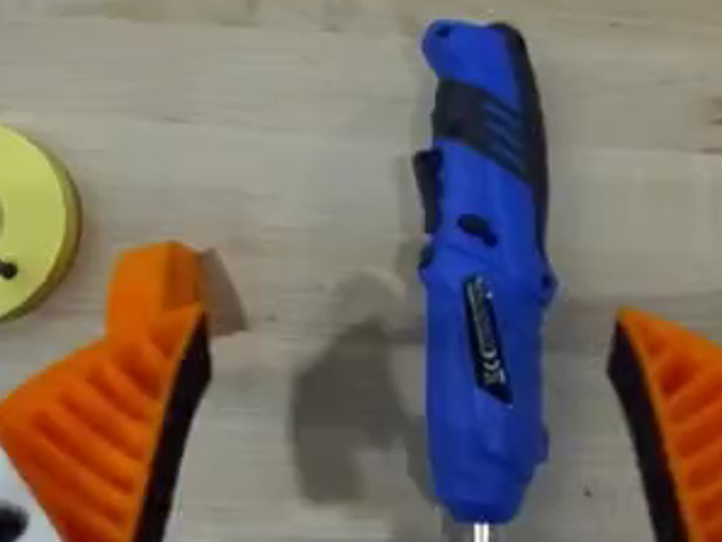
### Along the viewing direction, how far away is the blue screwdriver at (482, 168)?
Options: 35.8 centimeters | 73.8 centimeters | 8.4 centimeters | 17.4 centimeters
35.8 centimeters

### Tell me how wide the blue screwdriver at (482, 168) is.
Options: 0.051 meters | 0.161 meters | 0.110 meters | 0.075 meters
0.051 meters

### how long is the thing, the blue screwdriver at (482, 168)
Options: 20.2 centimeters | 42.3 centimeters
20.2 centimeters

